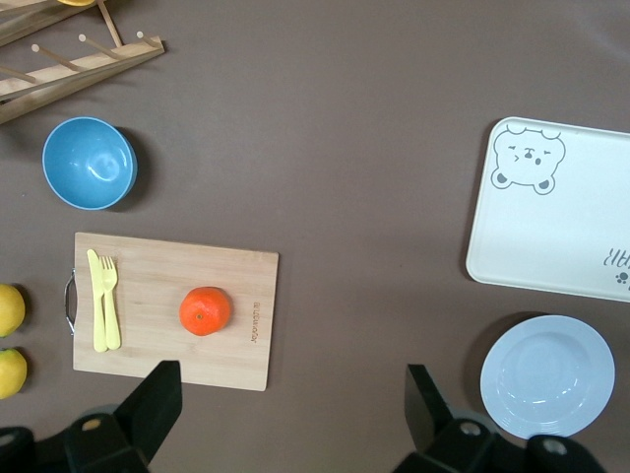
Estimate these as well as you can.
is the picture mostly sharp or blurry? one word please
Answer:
sharp
Side of the small round bright orange fruit @ column 204, row 309 with respect to the end effector: left or right? Reply in plain English.
Answer:
Going by the photo, left.
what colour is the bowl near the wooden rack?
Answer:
the bowl is blue.
Still short of the small round bright orange fruit @ column 204, row 309 after the jaws advance 80 centimetres straight ahead?
Answer:
no
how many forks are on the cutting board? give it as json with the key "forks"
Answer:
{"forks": 1}
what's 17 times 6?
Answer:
it's 102
